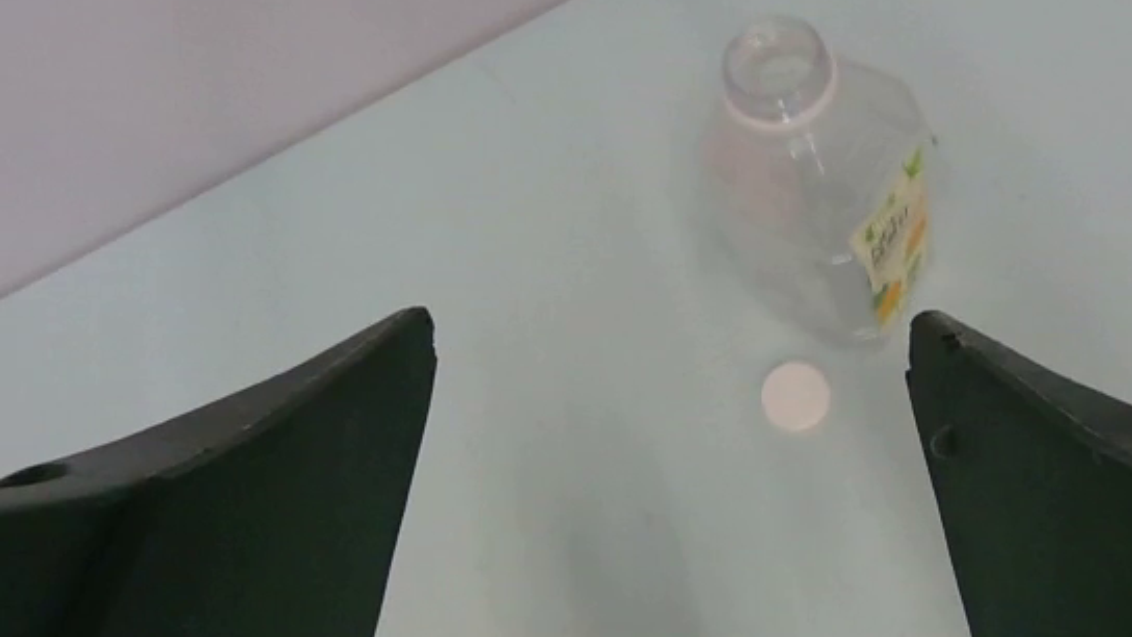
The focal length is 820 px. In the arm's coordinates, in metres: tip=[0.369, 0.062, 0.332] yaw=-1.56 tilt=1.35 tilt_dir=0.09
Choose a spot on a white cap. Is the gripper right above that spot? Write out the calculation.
White cap: pixel (795, 396)
Going straight down, the gripper lands at: (882, 519)
Gap right in the picture ≈ -0.039 m
Gap up in the picture ≈ 0.065 m
Picture right, in the arm's axes = (cos(yaw), sin(yaw)) = (cos(-1.56), sin(-1.56)) = (0.011, -1.000)
Picture up, in the arm's axes = (-sin(yaw), cos(yaw)) = (1.000, 0.011)
Move = gap right × picture right + gap up × picture up = -0.039 × (0.011, -1.000) + 0.065 × (1.000, 0.011) = (0.065, 0.040) m
Target = tip + move = (0.369, 0.062) + (0.065, 0.040) = (0.434, 0.102) m
Distance to move = √(0.065² + 0.040²) = 0.076 m
Lined up (within 0.02 m)? 0.076 ≥ 0.02, so no
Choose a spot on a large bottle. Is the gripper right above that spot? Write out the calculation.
Large bottle: pixel (816, 180)
Going straight down, the gripper lands at: (882, 519)
Gap right in the picture ≈ 0.010 m (measured in the arm's xy plane; from this camera angle, the point appears left of the landing spot)
Gap up in the picture ≈ 0.099 m
Picture right, in the arm's axes = (cos(yaw), sin(yaw)) = (cos(-1.56), sin(-1.56)) = (0.011, -1.000)
Picture up, in the arm's axes = (-sin(yaw), cos(yaw)) = (1.000, 0.011)
Move = gap right × picture right + gap up × picture up = 0.010 × (0.011, -1.000) + 0.099 × (1.000, 0.011) = (0.099, -0.009) m
Target = tip + move = (0.369, 0.062) + (0.099, -0.009) = (0.468, 0.053) m
Distance to move = √(0.099² + (-0.009)²) = 0.099 m
Lined up (within 0.02 m)? 0.099 ≥ 0.02, so no
